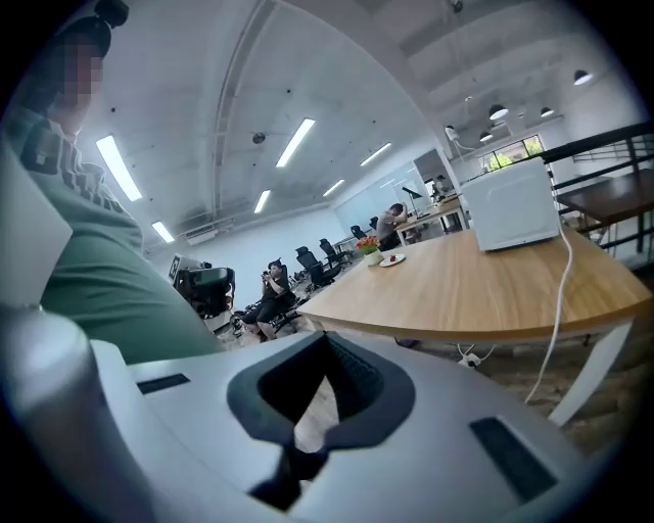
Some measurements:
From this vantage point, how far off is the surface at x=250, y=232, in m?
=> It's roughly 5.202 m from the lens.
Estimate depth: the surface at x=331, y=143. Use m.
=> Roughly 4.040 m.
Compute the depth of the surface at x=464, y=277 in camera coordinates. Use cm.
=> I'd say 38.9 cm.
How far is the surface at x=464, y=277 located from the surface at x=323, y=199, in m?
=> approx 7.127 m
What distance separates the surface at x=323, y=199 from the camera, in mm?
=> 6917 mm or so.
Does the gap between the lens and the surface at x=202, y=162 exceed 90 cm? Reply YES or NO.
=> YES
